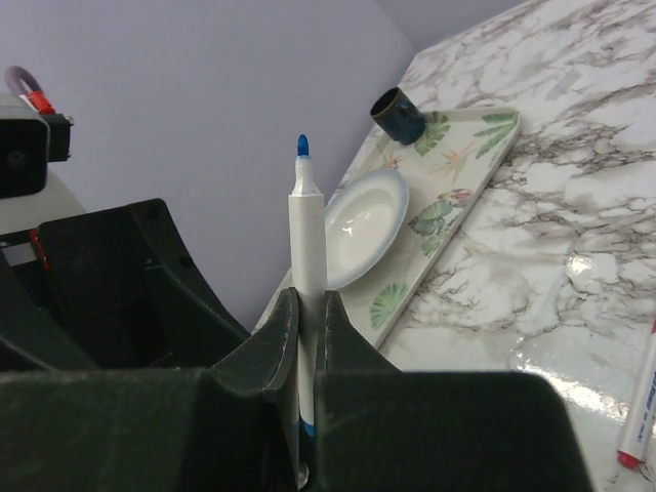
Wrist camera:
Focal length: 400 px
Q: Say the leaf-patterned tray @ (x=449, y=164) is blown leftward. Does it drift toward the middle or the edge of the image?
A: The middle
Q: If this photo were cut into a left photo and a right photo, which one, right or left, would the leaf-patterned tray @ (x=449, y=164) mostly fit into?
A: Right
